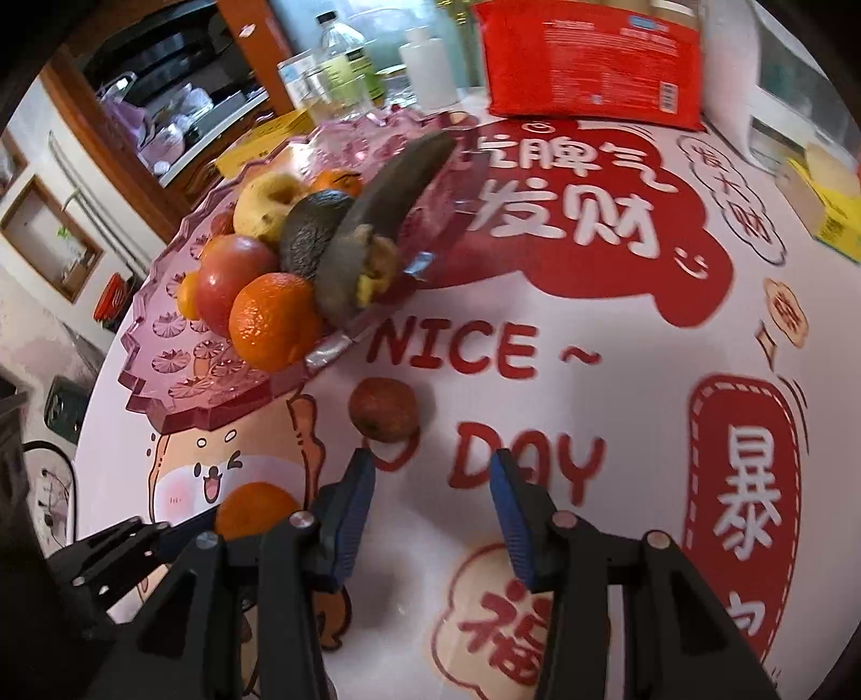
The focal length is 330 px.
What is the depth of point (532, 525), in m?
0.076
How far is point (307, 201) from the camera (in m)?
0.178
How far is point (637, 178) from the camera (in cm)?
20.4
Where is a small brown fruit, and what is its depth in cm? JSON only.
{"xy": [383, 408], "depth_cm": 13.9}
